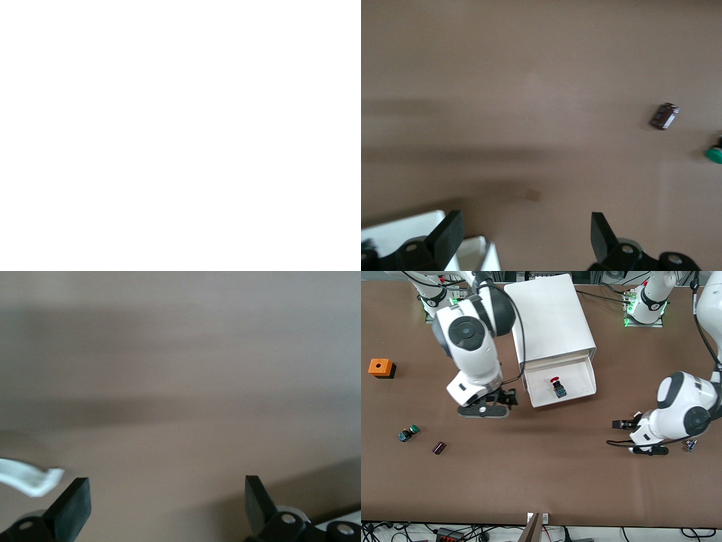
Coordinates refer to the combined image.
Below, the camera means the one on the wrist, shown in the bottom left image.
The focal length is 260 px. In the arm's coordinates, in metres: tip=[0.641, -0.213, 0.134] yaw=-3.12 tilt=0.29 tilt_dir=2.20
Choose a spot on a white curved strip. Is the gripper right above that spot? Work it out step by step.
White curved strip: at (14, 471)
Spot straight below the gripper: (155, 399)
Offset right in the image ≈ -0.155 m
Offset up in the image ≈ -0.064 m
Image right, in the arm's axes = (cos(yaw), sin(yaw)) = (cos(-3.12), sin(-3.12)) = (-1.000, -0.022)
Image up, in the arm's axes = (-sin(yaw), cos(yaw)) = (0.022, -1.000)
Move = offset right × image right + offset up × image up = -0.155 × (-1.000, -0.022) + (-0.064) × (0.022, -1.000) = (0.154, 0.067) m
New position = tip + move = (0.641, -0.213) + (0.154, 0.067) = (0.795, -0.146) m
Distance to move = √(0.154² + 0.067²) = 0.168 m
Lined up (within 0.02 m)? 0.168 ≥ 0.02, so no
